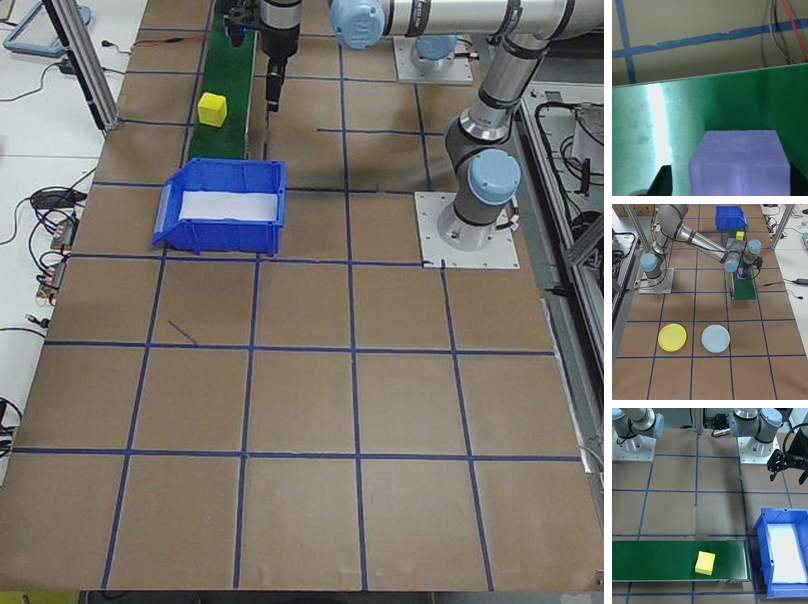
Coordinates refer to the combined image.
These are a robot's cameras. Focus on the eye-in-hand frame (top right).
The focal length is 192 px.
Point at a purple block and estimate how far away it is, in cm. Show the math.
Pixel: (739, 164)
Opposite edges: (688, 164), (790, 164)
Apparent size = 790 - 688 = 102 px
Real size ~ 6.2 cm
Distance = focal length * real size / apparent size = 192 * 6.2 / 102 = 11.7 cm
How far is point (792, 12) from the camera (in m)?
0.204
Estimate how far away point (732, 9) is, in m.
0.214
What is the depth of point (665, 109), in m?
0.175
